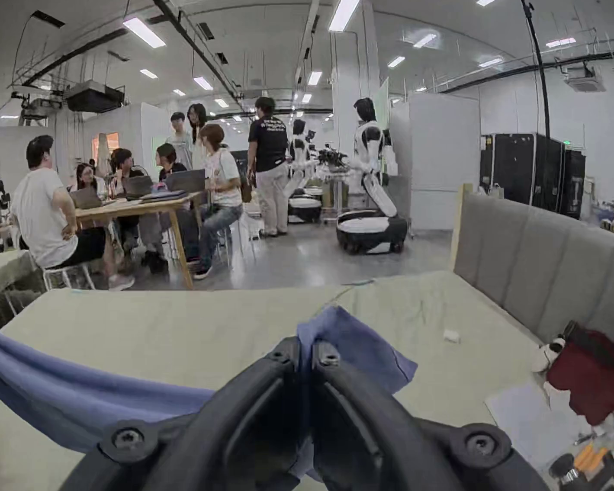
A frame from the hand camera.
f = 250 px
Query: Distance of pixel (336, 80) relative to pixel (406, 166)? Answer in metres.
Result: About 3.48 meters
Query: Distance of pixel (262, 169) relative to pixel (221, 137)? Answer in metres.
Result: About 0.76 meters
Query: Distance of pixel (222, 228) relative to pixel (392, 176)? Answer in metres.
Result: About 2.41 meters
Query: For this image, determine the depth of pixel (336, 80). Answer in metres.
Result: About 4.77 meters
